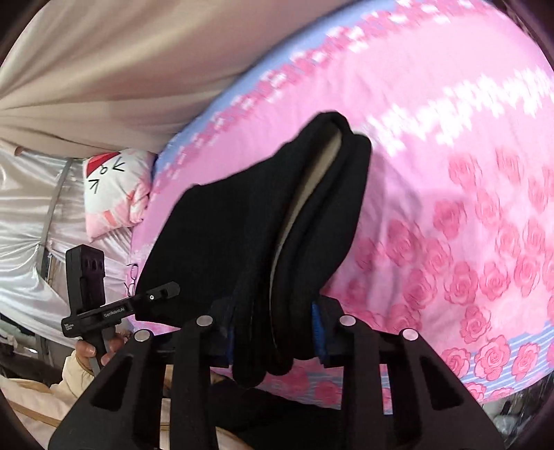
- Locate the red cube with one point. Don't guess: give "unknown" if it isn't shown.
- unknown
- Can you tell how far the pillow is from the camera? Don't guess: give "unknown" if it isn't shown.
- Roughly 27.0 inches.
